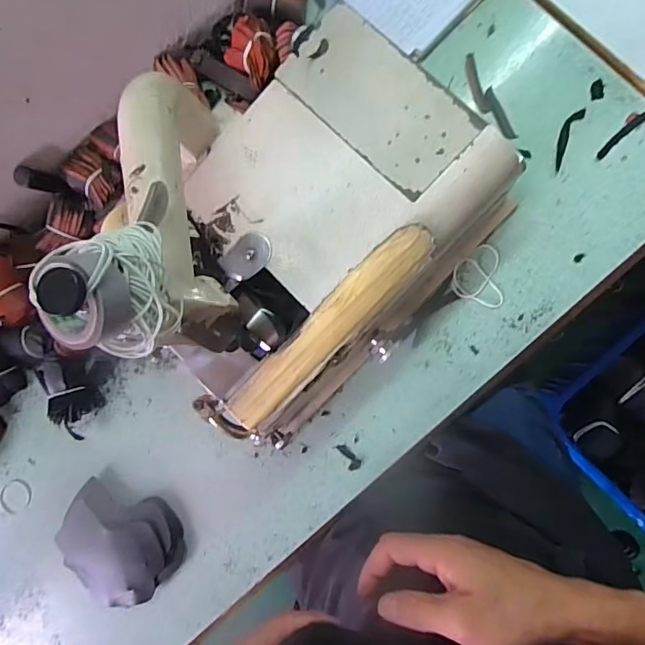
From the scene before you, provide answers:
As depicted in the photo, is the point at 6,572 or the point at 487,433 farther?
the point at 6,572

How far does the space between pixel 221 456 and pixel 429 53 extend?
0.535m

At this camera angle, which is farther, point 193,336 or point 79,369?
point 79,369

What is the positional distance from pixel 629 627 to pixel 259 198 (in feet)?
1.341

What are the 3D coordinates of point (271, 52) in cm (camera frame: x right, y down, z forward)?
(-5.6, -29.7, 51.6)

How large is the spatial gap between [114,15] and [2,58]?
122mm

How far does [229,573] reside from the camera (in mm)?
568

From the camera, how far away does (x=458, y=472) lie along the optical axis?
52.2 centimetres

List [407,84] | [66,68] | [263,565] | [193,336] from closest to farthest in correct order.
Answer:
[193,336] → [407,84] → [66,68] → [263,565]

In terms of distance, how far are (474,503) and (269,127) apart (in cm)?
44.2

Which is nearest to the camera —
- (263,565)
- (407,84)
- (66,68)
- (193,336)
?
(193,336)

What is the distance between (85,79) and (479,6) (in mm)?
455

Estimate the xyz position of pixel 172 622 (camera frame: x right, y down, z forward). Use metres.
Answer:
(-0.184, 0.370, 0.577)

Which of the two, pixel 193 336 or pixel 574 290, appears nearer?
pixel 193 336

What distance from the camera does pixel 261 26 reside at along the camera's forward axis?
1.752ft

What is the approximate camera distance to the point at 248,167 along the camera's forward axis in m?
0.434

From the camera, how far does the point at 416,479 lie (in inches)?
21.05

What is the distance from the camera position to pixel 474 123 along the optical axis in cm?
39.7

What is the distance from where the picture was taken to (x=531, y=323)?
1.692 feet

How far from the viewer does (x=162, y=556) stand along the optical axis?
0.563 metres

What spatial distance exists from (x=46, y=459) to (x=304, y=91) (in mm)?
555

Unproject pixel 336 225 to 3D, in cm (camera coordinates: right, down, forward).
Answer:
(1.3, -8.6, 41.8)

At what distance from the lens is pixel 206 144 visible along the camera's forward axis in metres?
0.435
